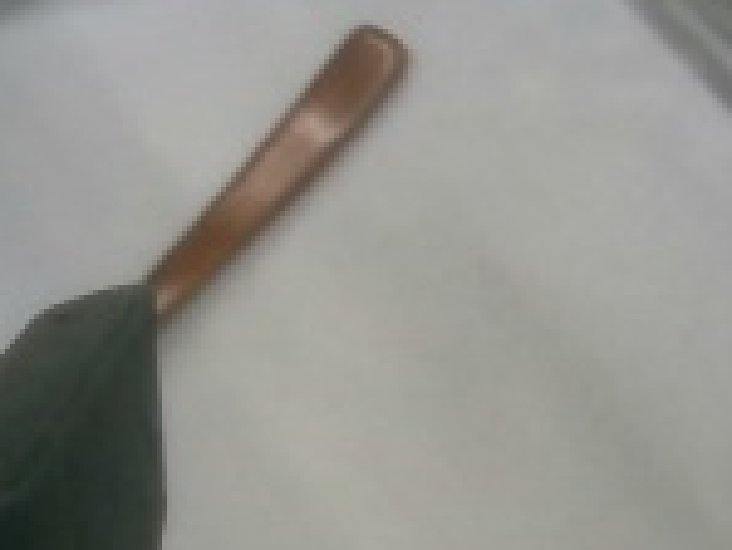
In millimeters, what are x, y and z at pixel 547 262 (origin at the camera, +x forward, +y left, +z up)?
(233, -40, 3)

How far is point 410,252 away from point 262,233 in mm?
33

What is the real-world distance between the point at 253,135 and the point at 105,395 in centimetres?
16.6

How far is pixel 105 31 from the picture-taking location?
25.6 cm

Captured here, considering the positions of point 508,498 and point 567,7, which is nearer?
point 508,498

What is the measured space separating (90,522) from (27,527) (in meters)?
0.013

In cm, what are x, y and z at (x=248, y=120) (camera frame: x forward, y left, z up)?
(24.7, 2.7, 3.6)

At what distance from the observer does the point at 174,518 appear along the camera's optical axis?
21.2 centimetres

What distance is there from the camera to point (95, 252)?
0.235 m

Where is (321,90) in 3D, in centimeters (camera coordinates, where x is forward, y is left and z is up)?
(24.6, 1.0, 4.2)

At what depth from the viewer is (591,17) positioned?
257 mm

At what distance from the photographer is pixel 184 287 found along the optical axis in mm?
227

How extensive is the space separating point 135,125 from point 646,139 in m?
0.117

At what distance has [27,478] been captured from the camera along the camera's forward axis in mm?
70

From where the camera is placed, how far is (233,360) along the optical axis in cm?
22.5

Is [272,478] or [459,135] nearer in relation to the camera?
[272,478]

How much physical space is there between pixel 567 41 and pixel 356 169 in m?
0.061

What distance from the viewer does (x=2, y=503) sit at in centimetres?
6.8

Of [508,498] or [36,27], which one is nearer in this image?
[508,498]

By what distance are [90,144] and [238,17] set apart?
0.047 metres

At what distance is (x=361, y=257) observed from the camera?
234 mm
